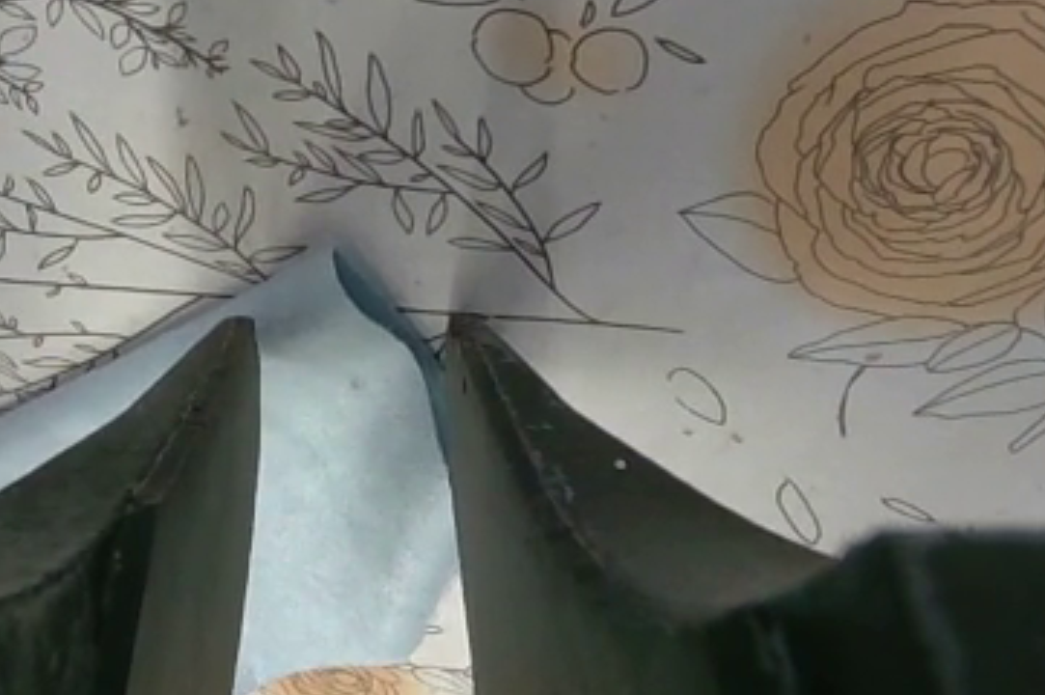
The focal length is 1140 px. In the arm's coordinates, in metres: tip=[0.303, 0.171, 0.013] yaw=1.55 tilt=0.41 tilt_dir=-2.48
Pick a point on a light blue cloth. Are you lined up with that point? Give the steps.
Light blue cloth: at (351, 545)
Where the gripper would land: (355, 328)
Offset right in the image: about -0.001 m
Offset up in the image: about -0.045 m
Image right, in the arm's axes = (cos(yaw), sin(yaw)) = (cos(1.55), sin(1.55)) = (0.021, 1.000)
Image up, in the arm's axes = (-sin(yaw), cos(yaw)) = (-1.000, 0.021)
Move = offset right * image right + offset up * image up = -0.001 * (0.021, 1.000) + (-0.045) * (-1.000, 0.021) = (0.045, -0.002) m
New position = tip + move = (0.303, 0.171) + (0.045, -0.002) = (0.348, 0.169) m
Distance to move = sqrt(0.045^2 + (-0.002)^2) = 0.045 m
Lined up (within 0.02 m)? 0.045 >= 0.02, so no
